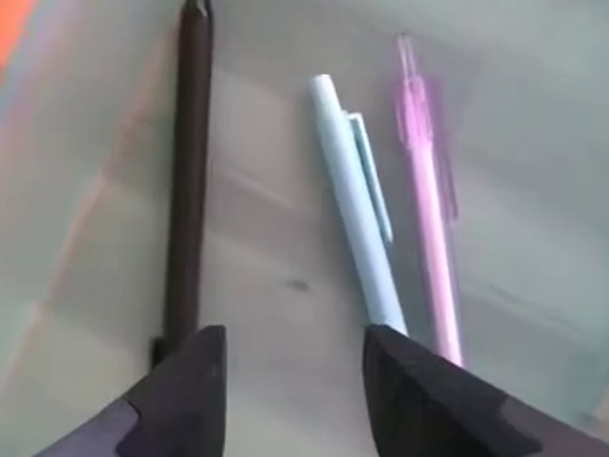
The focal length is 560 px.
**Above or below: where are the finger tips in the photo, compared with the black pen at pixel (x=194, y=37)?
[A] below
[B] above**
[A]

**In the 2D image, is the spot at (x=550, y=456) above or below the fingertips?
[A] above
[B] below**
[B]

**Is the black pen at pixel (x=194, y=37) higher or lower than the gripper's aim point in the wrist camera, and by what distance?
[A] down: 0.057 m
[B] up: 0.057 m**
[B]

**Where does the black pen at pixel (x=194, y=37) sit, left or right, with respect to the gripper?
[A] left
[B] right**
[A]

